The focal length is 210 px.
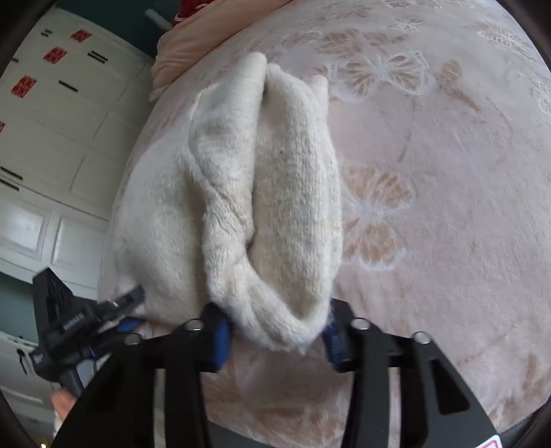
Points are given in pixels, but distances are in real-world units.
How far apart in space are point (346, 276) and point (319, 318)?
0.225ft

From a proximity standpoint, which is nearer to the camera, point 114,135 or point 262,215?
point 262,215

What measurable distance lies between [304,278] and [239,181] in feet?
0.189

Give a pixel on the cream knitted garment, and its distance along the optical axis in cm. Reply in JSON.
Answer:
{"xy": [241, 179], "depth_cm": 10.7}

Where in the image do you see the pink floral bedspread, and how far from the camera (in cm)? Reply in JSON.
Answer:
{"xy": [448, 172], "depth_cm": 11.7}

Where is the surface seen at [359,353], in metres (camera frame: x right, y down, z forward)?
(0.031, 0.044, 0.066)

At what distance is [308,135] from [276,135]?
20mm

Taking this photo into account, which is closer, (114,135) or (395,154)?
(395,154)

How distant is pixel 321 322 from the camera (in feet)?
0.280

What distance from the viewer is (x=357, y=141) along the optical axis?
169 mm

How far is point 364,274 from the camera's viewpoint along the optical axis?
139 mm

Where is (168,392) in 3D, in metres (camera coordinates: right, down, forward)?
(-0.032, 0.047, 0.044)

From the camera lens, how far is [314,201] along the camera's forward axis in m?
0.095

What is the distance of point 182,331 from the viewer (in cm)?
7.5

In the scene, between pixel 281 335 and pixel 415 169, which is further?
pixel 415 169

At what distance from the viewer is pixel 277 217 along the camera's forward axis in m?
0.102

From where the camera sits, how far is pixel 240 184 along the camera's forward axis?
10.6 cm

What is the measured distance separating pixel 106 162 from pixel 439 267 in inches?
61.32

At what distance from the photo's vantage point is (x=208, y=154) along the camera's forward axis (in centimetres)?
11.4
